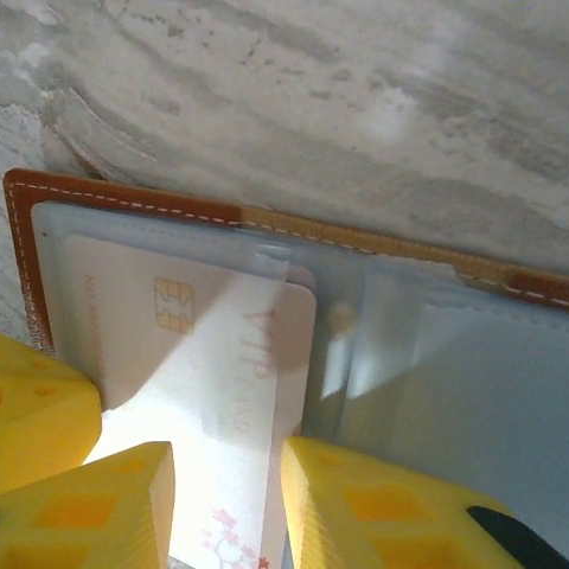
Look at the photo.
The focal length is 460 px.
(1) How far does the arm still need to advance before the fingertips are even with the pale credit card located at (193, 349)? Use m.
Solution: Close to 0.010 metres.
